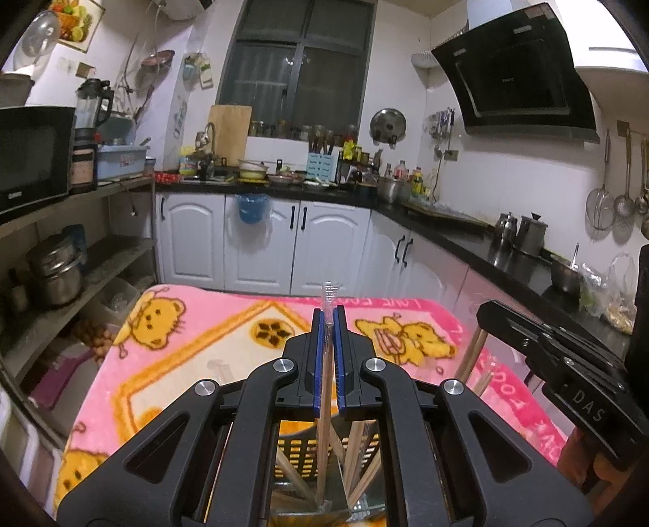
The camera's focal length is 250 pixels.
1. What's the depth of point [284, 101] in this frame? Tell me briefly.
About 5.4 ft.
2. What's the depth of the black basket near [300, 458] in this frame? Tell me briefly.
About 0.6 ft.
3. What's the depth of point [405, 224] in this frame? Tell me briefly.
About 3.4 ft.
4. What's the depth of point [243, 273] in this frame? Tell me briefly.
About 4.7 ft.
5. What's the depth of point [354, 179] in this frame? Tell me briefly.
About 5.6 ft.
